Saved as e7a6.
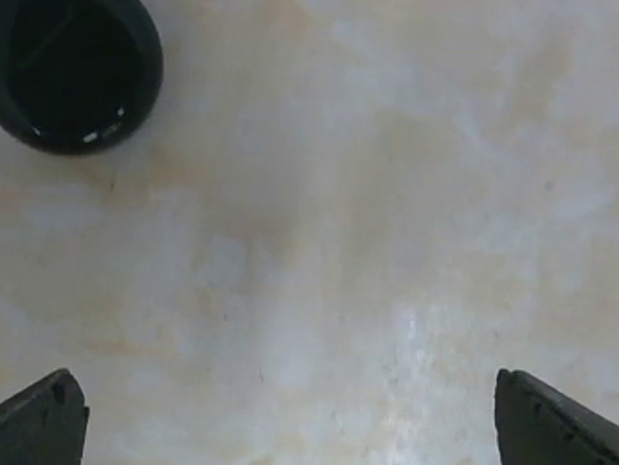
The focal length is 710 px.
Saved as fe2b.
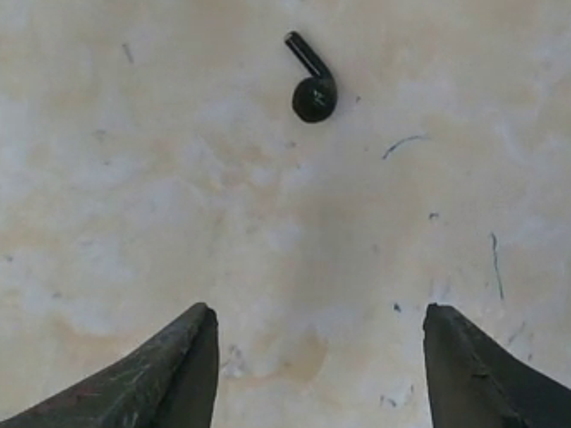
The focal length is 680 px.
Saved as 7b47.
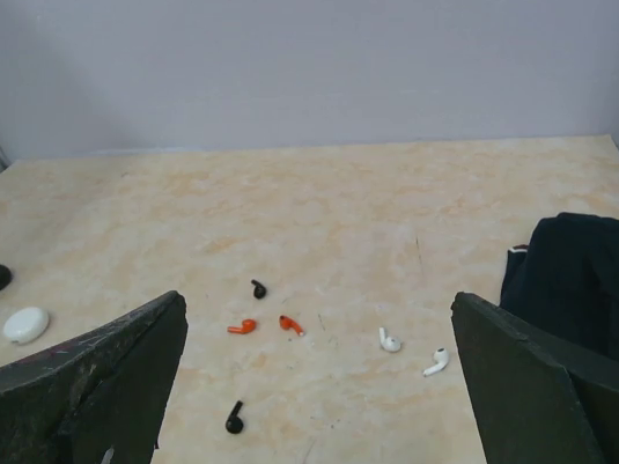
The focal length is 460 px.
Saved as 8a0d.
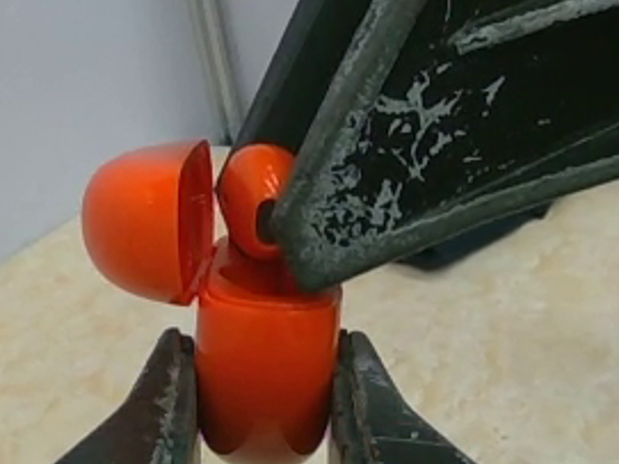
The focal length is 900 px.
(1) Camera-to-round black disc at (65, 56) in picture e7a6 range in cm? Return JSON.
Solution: {"answer_cm": 18.3}
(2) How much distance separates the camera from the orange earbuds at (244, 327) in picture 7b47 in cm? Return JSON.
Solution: {"answer_cm": 49.8}
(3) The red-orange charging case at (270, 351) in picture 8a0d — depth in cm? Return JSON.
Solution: {"answer_cm": 11.6}
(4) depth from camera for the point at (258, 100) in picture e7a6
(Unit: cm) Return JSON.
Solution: {"answer_cm": 21.1}
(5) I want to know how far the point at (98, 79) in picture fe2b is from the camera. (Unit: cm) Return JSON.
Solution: {"answer_cm": 24.7}
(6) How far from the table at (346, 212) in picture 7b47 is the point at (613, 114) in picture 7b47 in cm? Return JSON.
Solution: {"answer_cm": 41.7}
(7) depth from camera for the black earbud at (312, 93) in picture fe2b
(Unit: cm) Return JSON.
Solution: {"answer_cm": 23.5}
